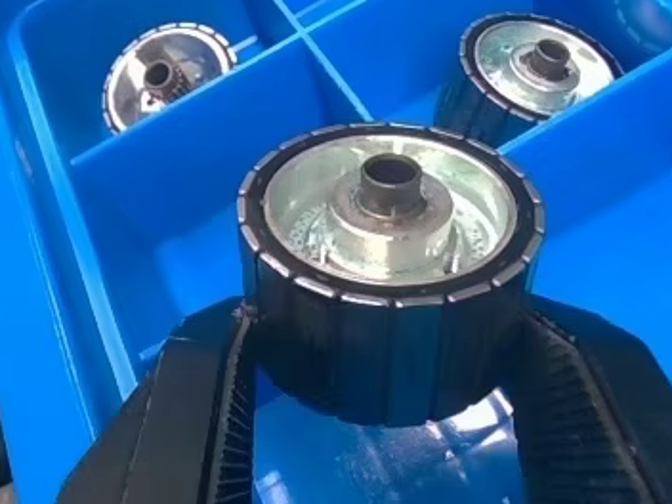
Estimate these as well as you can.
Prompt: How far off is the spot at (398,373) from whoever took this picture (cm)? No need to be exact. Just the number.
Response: 9

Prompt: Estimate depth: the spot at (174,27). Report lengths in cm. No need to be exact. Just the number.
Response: 17

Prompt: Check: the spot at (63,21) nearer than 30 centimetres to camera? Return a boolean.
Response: True

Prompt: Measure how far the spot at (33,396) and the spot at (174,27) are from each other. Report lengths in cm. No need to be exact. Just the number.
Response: 10

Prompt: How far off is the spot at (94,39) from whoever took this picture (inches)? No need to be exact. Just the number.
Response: 7

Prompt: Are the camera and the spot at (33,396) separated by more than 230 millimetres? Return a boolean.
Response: False

